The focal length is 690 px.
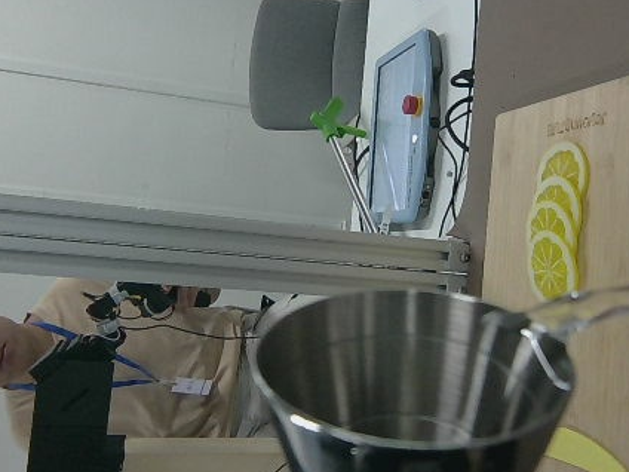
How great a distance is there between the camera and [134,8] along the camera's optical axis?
252.7 centimetres

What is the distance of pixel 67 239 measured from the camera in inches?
22.75

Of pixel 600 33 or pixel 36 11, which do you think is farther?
pixel 36 11

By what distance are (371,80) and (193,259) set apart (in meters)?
0.815

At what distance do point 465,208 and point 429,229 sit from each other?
13.45 inches

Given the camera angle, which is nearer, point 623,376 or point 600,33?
point 623,376

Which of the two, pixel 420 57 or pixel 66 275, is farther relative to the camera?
pixel 420 57

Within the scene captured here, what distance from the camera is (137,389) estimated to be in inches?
68.32

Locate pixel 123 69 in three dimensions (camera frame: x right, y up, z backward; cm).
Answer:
(-69.1, 60.6, -250.5)

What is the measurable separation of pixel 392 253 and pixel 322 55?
1.529 metres

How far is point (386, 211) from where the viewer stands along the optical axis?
1.121m

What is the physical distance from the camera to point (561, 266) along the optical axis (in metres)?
0.492

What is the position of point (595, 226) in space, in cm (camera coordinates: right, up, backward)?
(19.5, 0.7, -47.1)

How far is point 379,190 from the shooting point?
1.174 m

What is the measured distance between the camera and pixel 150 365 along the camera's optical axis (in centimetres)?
174.0

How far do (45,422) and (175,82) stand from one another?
1641 millimetres

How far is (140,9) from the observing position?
253.3cm
